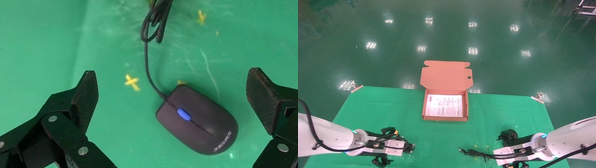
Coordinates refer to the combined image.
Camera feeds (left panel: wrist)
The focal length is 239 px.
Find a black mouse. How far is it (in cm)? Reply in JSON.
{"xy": [199, 119], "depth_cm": 27.0}
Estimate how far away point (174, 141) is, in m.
0.299
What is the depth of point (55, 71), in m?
0.236
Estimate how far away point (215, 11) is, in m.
0.252
